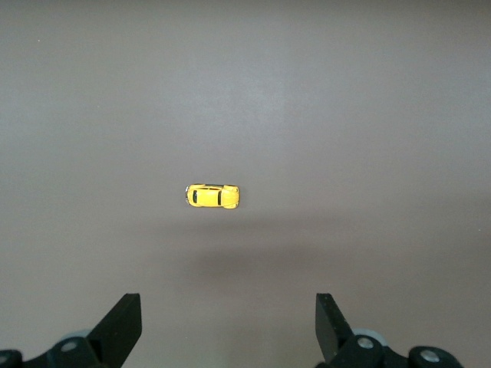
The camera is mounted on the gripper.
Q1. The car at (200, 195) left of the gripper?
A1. Yep

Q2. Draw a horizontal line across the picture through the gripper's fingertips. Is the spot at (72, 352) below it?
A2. Yep

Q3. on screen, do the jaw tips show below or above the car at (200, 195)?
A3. Below

